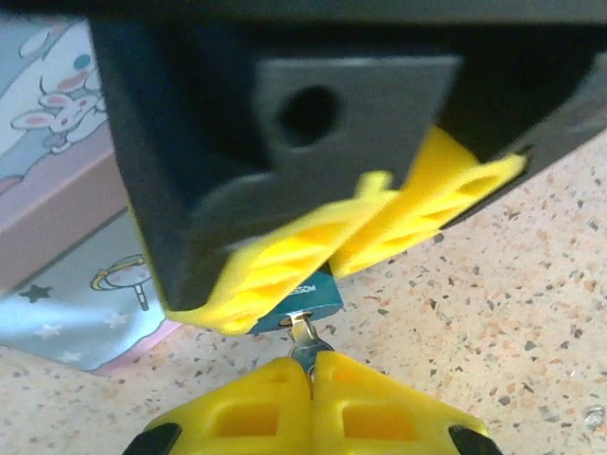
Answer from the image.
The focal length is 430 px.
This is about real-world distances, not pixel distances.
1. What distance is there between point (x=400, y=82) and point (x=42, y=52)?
Approximately 137 millimeters.
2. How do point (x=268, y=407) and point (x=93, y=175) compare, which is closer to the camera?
The closer one is point (x=268, y=407).
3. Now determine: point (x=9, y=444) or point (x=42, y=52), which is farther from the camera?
Probably point (x=9, y=444).
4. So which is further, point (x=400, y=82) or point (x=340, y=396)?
Point (x=340, y=396) sits farther back.
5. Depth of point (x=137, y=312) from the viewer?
Point (x=137, y=312) sits about 138 millimeters away.
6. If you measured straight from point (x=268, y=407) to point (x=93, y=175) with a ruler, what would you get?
Around 66 millimeters, point to point.
